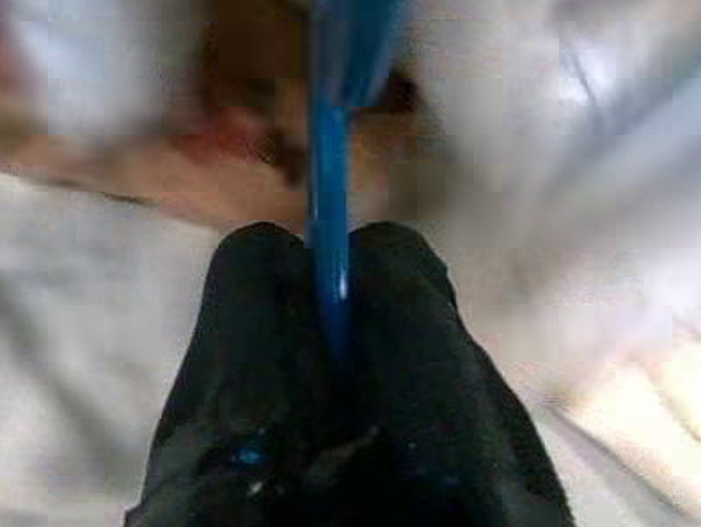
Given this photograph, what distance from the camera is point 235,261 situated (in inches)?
2.91

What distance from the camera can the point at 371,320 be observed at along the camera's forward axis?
0.070 m

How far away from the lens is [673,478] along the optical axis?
27.3 centimetres

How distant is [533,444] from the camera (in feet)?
0.256

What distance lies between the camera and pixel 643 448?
0.879 ft

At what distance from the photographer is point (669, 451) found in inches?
10.71

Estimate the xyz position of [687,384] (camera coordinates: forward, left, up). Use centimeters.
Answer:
(27.2, -11.9, -4.2)

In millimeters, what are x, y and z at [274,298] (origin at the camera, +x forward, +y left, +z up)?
(72, 8, -4)

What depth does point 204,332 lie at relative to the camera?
68mm

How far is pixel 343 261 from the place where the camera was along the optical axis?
7.9 cm

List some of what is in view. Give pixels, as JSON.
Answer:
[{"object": "thin blue hanger", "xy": [332, 96]}]
